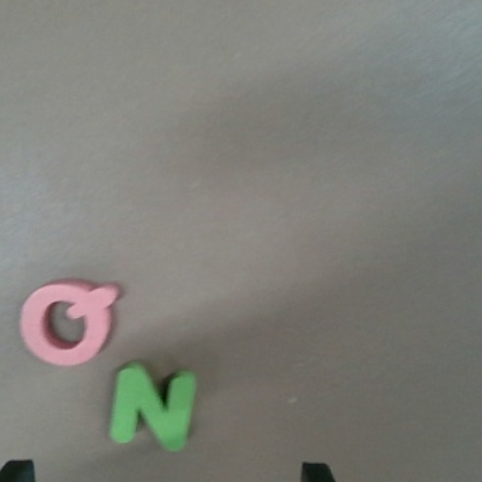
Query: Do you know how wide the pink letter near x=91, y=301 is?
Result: 3 centimetres
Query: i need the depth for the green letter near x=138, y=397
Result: 21 centimetres
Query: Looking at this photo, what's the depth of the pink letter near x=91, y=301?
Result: 20 centimetres
